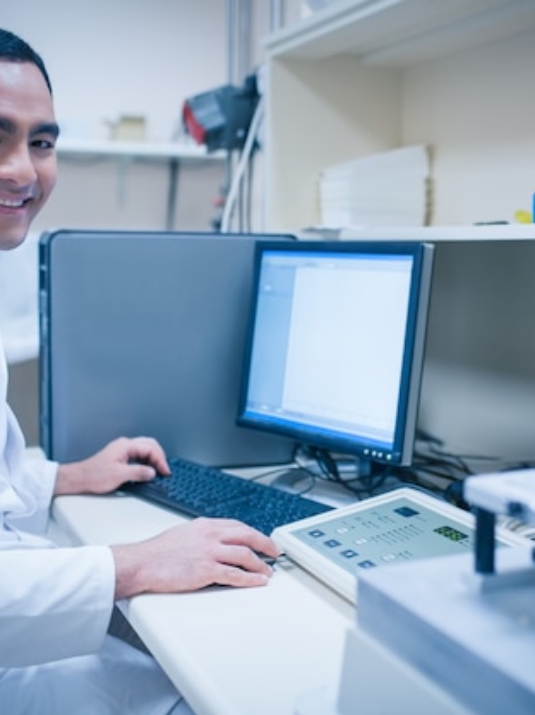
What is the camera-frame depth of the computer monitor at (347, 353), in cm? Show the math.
Opposite edges: (378, 241), (378, 462)
True span across the view: about 33.6 cm
Apparent span = 462 - 241 = 221 px
Focal length: about 890 px
Distance = focal length * true span / apparent span = 890 * 33.6 / 221 = 135.3 cm
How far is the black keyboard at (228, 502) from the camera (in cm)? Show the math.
Opposite edges: (122, 488), (332, 509)
True span across the view: about 30.5 cm
Apparent span = sqrt((332 - 122)^2 + (509 - 488)^2) = 211 px
Distance = focal length * true span / apparent span = 890 * 30.5 / 211 = 128.6 cm
